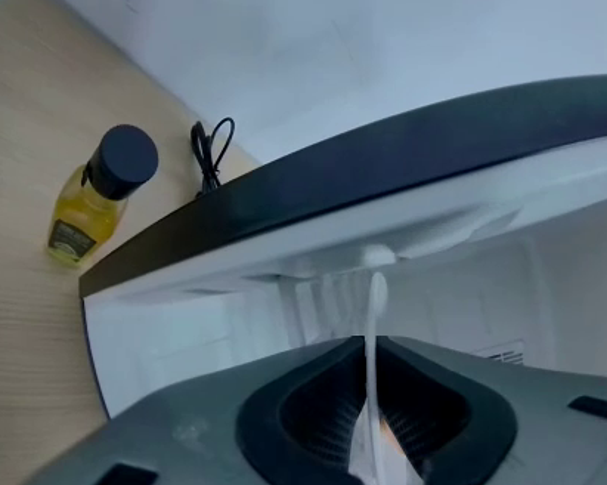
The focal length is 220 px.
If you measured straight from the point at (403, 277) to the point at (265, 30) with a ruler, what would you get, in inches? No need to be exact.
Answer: Estimated: 15 inches.
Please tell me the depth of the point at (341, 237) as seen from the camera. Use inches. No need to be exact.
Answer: Somewhere near 2 inches.
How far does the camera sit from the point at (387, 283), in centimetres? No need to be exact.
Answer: 24 centimetres from the camera.
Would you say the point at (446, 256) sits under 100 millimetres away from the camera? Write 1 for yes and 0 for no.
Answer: 0
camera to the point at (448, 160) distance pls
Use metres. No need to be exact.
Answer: The point at (448, 160) sits about 0.04 metres away.
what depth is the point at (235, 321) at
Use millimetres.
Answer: About 310 millimetres.
